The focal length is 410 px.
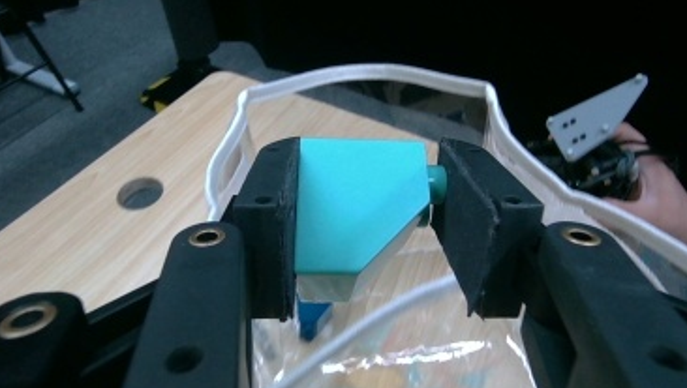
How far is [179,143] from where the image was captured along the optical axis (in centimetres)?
51.5

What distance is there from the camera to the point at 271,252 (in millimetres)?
80

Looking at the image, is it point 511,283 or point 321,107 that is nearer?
point 511,283

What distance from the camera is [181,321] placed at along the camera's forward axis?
55 mm

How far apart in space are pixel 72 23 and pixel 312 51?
1.522 meters

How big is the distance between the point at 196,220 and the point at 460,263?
1.264 feet

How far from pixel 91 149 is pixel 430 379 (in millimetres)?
1521

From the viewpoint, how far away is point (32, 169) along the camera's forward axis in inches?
54.31

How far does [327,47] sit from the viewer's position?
133.5 cm

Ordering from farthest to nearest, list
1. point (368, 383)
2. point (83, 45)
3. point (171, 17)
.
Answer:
point (83, 45), point (171, 17), point (368, 383)

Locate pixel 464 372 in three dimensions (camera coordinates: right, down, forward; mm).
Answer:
(101, 149, 341)

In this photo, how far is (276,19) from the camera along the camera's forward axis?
1399mm

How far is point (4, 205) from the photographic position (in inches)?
50.22

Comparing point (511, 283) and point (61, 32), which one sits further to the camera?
point (61, 32)

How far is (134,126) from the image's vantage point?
1551mm

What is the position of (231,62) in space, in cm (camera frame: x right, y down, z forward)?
(-47.8, -56.3, 173.2)

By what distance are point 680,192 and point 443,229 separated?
373 mm

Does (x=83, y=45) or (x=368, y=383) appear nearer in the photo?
(x=368, y=383)

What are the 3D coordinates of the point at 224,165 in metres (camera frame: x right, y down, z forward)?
(-0.063, -0.015, 0.216)

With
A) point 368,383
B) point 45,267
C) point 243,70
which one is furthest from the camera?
point 243,70

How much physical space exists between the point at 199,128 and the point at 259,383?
33.8 cm

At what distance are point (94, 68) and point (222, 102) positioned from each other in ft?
5.289

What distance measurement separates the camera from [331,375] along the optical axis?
0.335 meters
